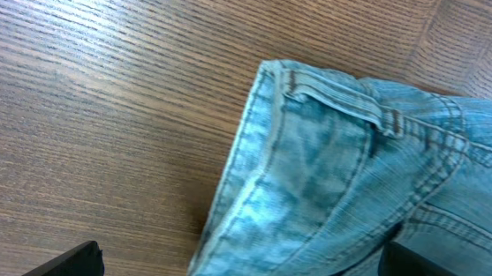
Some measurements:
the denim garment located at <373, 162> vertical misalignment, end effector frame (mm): up: 12
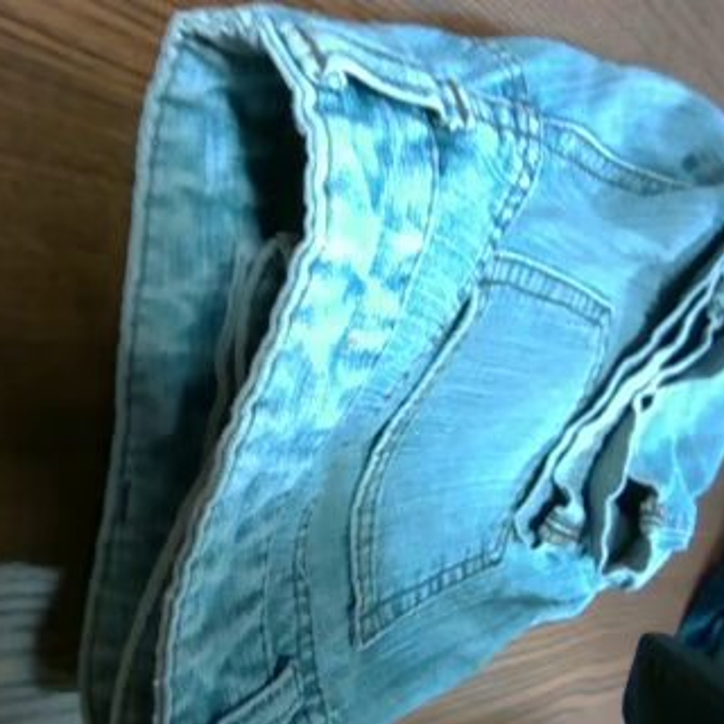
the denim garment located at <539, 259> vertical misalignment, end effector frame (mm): up: 13
